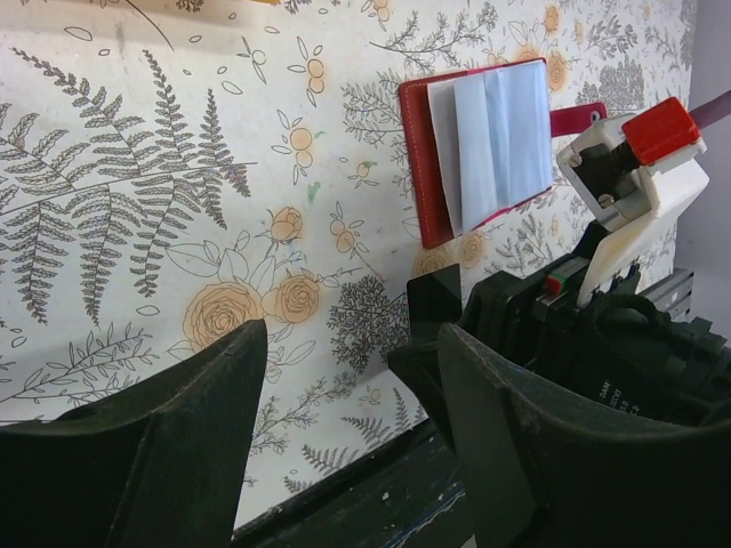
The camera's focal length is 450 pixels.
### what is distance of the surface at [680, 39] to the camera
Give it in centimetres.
Around 51.6 centimetres.

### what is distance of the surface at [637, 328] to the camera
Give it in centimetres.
Around 19.2 centimetres.

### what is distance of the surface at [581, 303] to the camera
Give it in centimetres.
Around 19.3 centimetres.

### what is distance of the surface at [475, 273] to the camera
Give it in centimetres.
Around 33.4 centimetres.

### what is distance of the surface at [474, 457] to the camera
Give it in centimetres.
Around 10.6 centimetres.

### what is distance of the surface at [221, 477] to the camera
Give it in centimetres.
Around 10.1 centimetres.

